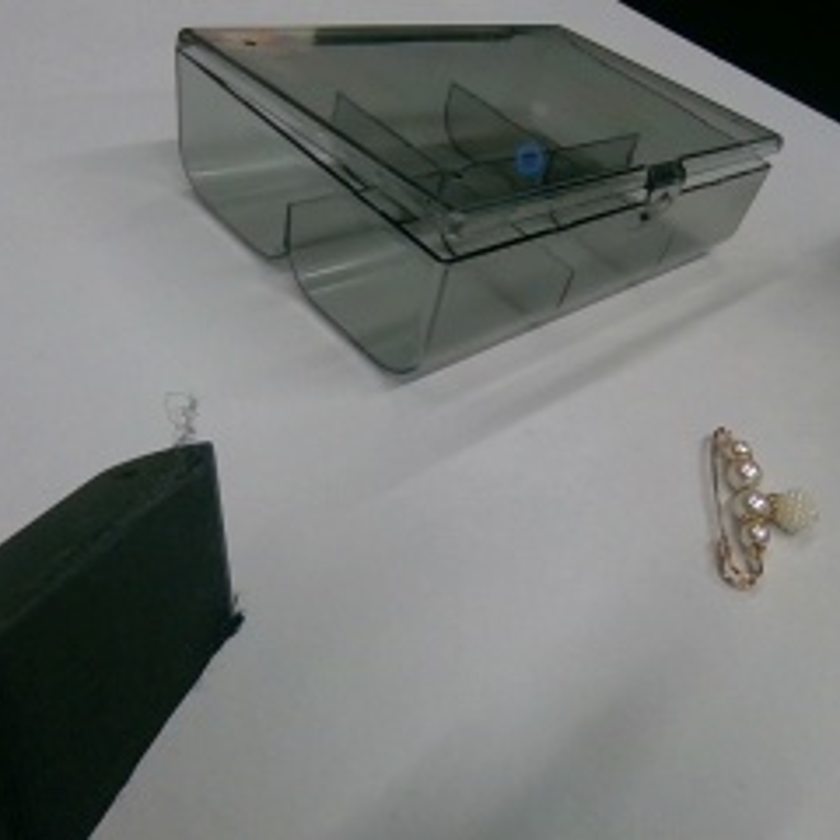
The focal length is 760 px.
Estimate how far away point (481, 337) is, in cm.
23.0
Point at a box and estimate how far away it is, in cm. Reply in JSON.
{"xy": [428, 211], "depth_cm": 18.6}
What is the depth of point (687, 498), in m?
0.217
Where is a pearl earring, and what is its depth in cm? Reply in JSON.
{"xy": [761, 512], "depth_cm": 21.4}
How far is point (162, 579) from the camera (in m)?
0.072
